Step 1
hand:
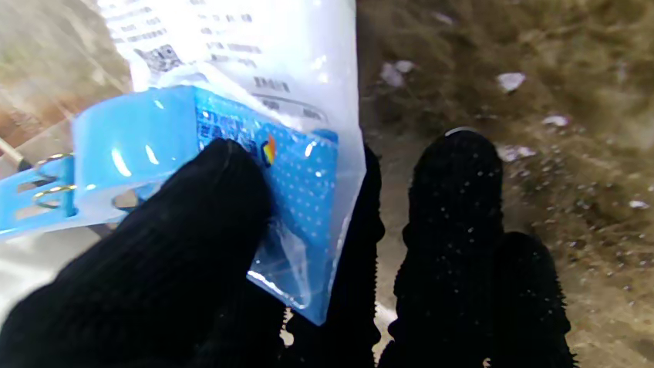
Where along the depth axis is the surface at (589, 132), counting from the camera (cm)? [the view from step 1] 9.6 centimetres
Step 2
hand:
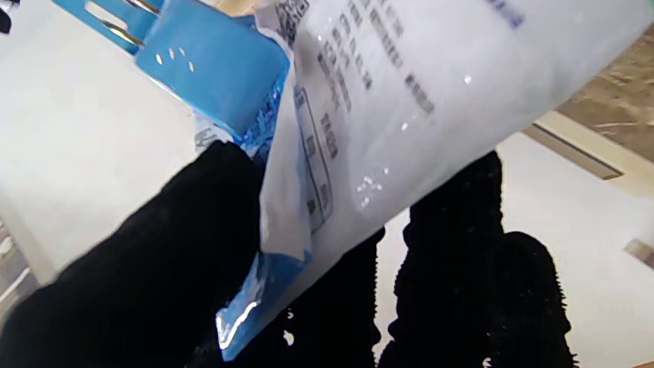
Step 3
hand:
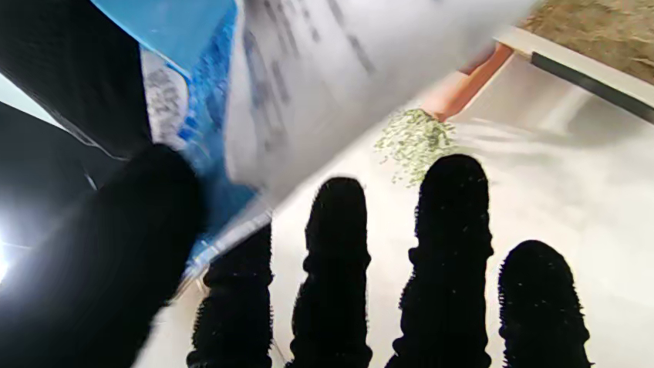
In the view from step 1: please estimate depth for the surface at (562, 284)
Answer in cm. 12.7 centimetres
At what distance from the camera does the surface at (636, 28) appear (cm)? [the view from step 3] 44.9 centimetres
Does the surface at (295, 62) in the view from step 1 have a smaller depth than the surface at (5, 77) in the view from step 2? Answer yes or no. Yes
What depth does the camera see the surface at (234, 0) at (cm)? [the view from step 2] 79.8 centimetres
